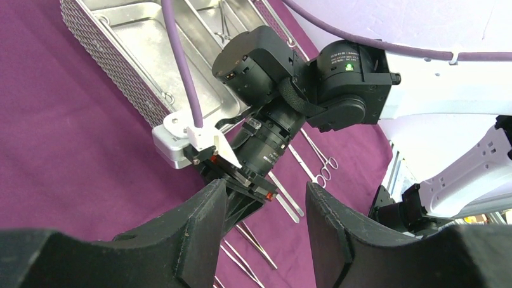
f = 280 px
In order to align with the shiny two-compartment rectangular steel tray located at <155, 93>, should the arm translate left or right?
left
In which direction and by how much should the end effector translate sideways to align with the tweezers located at <256, 245>?
left 1.5 centimeters
Would you say the purple cloth located at <90, 183> is left or right of the gripper?
left
Is the purple cloth located at <90, 183> still farther away than 4.7 centimeters along the line the tool tip is pointing? (yes/no)
yes
